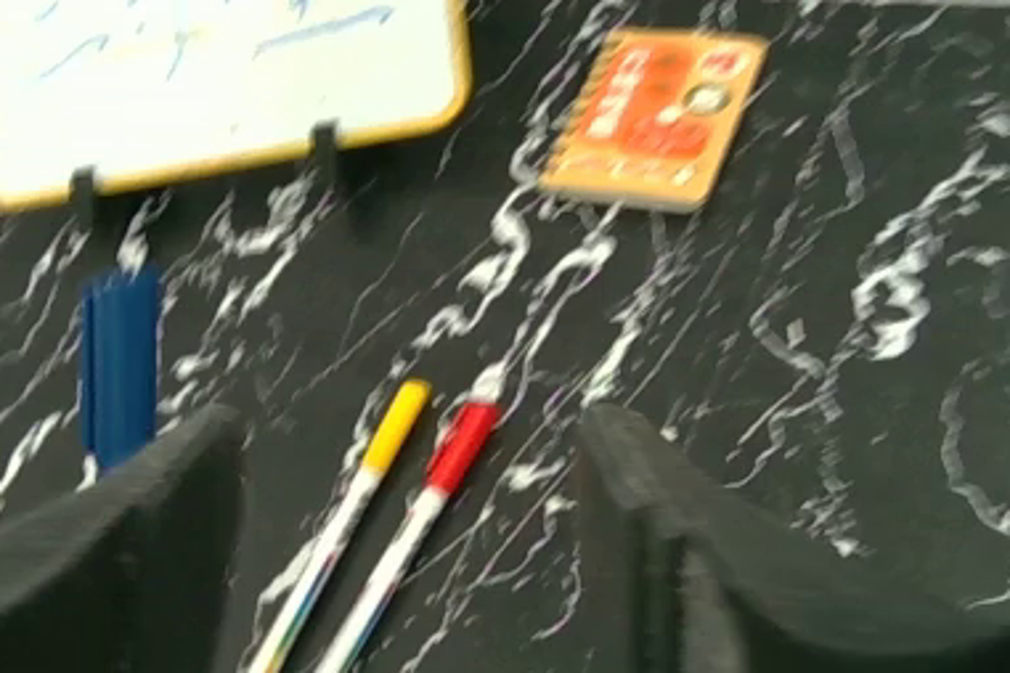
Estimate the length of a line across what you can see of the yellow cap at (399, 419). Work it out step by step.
Actual size ~ 4.2 cm
Opposite edges: (371, 471), (420, 383)
Size in the image = sqrt((420 - 371)**2 + (471 - 383)**2) = 101 px
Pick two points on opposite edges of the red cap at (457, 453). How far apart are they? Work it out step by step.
Actual size ~ 3.9 cm
Opposite edges: (437, 489), (485, 404)
Size in the image = sqrt((485 - 437)**2 + (489 - 404)**2) = 98 px
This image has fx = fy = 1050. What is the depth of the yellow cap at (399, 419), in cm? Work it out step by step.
Depth = focal length * actual size / size in the image = 1050 * 4.2 / 101 = 43.7 cm
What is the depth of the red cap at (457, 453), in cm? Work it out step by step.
Depth = focal length * actual size / size in the image = 1050 * 3.9 / 98 = 41.8 cm
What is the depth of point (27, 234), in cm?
62.1
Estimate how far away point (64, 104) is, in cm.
58.4
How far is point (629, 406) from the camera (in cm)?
40.6
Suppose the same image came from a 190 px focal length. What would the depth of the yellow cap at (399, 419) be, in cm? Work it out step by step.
Depth = focal length * actual size / size in the image = 190 * 4.2 / 101 = 7.9 cm
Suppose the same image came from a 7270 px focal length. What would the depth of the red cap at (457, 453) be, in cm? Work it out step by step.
Depth = focal length * actual size / size in the image = 7270 * 3.9 / 98 = 289.3 cm
